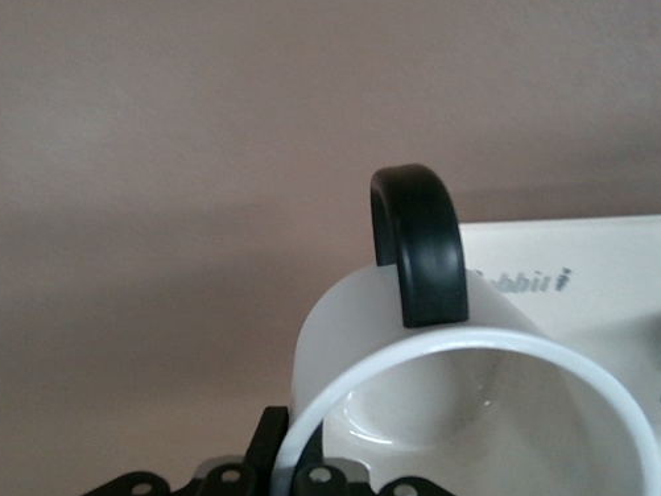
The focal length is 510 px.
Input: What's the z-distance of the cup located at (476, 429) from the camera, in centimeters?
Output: 19cm
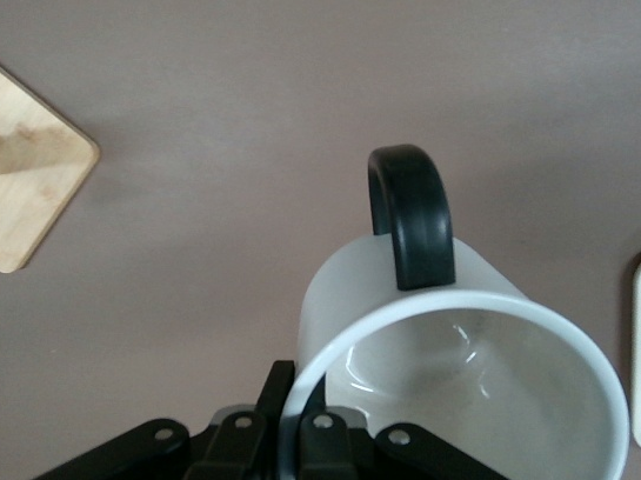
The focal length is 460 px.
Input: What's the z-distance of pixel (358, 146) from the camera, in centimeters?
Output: 41cm
